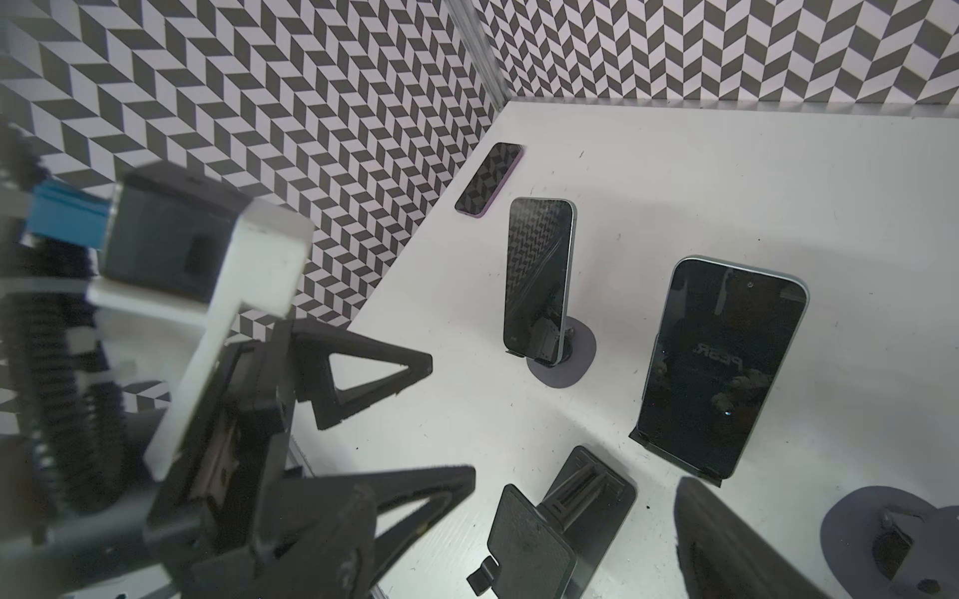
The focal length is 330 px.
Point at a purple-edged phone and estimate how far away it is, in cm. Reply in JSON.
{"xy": [497, 165], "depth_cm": 58.8}
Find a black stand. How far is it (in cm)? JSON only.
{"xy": [547, 543], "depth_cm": 22.7}
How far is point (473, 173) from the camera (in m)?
0.62
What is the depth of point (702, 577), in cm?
7.6
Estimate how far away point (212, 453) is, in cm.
12.2
